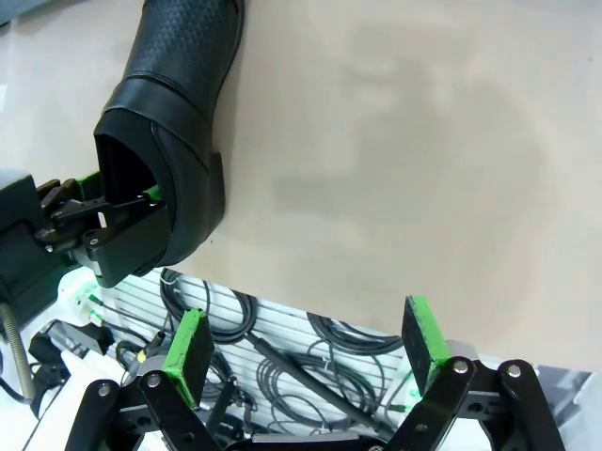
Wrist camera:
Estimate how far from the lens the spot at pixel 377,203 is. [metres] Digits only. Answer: 0.257
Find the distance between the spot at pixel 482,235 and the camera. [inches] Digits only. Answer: 9.0
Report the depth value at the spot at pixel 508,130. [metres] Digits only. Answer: 0.192
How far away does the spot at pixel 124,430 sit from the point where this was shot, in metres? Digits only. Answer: 0.083
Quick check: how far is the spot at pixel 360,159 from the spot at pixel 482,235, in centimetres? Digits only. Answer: 10.9
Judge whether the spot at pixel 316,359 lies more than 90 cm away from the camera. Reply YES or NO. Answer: NO
